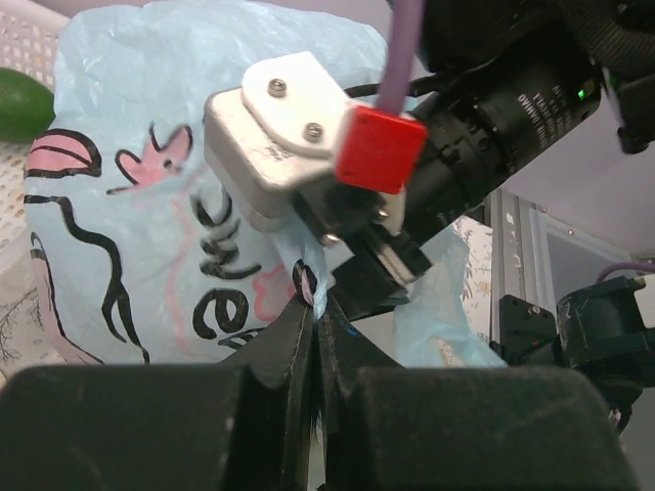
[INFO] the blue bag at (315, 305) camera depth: 121 mm
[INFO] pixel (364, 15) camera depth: 456 mm
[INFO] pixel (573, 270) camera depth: 553 mm
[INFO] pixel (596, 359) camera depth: 311 mm
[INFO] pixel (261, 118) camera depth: 110 mm
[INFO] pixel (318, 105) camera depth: 116 mm
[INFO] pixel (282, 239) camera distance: 129 mm
